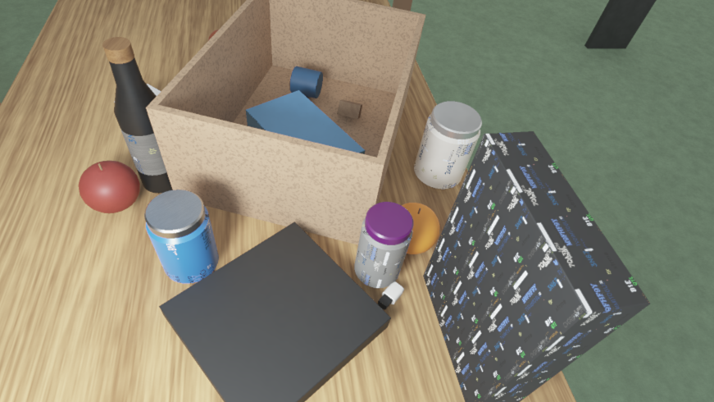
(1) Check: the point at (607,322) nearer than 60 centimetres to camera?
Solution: Yes
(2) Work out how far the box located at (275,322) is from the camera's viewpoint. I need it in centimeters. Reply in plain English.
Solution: Roughly 51.5 centimetres.
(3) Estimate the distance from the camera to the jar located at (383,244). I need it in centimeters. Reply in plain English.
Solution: Roughly 51.4 centimetres.
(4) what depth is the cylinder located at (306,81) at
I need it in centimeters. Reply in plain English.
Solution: The depth is 81.2 centimetres.
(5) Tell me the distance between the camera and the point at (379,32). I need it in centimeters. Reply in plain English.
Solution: 80.2 centimetres, roughly.
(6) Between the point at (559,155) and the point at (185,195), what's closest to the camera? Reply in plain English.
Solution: The point at (185,195) is closest.
